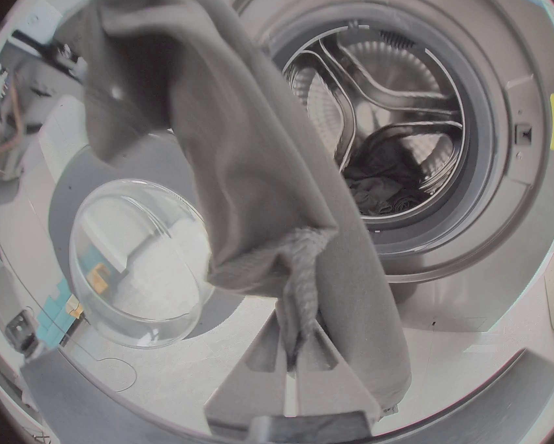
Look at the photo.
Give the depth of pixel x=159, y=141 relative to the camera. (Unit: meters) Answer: 0.215 m
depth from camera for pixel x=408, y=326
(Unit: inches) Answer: 12.6 in
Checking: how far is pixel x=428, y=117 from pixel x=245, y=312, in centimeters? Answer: 86.5 cm
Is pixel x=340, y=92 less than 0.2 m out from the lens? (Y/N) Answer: N
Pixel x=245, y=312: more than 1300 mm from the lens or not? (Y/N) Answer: N
